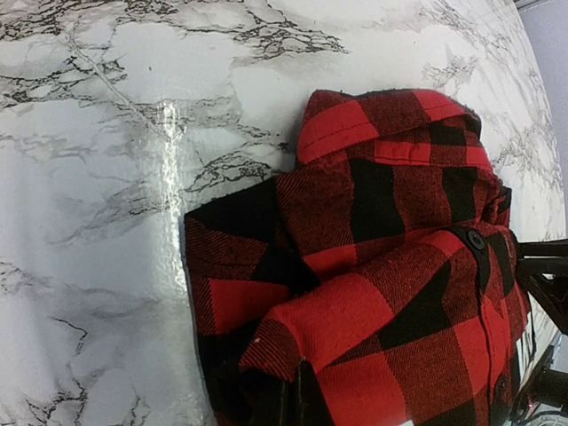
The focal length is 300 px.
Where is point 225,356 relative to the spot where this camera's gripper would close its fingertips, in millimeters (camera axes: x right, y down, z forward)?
(-26, 0, 13)

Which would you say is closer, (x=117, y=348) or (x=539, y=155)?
(x=117, y=348)

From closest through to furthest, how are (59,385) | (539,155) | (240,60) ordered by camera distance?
(59,385)
(240,60)
(539,155)

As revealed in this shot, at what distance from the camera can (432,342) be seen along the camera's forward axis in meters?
0.112

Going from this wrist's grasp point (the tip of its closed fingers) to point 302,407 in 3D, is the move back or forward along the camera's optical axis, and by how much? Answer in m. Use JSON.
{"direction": "back", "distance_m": 0.028}

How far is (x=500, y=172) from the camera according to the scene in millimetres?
243

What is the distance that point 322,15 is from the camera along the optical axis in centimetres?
14.8

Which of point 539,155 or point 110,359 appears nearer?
point 110,359

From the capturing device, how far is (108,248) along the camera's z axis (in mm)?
99

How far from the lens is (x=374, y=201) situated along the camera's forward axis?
138 mm

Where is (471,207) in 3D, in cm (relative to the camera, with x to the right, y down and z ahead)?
(12.1, -0.8, 17.4)

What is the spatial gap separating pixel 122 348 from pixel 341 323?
86 millimetres

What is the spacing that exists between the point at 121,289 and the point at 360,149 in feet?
0.397

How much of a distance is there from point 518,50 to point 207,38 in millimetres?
513

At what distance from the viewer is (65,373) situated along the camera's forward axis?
86mm

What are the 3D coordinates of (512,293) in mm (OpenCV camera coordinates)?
(140, 47, 149)

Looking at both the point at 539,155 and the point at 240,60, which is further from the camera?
the point at 539,155

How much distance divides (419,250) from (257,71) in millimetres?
110

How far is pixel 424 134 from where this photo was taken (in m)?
0.152

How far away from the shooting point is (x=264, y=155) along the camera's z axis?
0.425ft

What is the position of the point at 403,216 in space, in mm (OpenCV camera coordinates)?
(60, -2, 150)

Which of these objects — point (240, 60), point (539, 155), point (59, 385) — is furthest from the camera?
point (539, 155)

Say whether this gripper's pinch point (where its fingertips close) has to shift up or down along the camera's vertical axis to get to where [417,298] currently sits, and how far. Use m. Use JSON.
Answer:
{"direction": "up", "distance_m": 0.020}

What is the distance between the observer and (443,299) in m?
0.119

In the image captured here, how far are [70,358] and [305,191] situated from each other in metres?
0.117

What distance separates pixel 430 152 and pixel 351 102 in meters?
0.065

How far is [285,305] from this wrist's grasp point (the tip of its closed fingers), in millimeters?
25
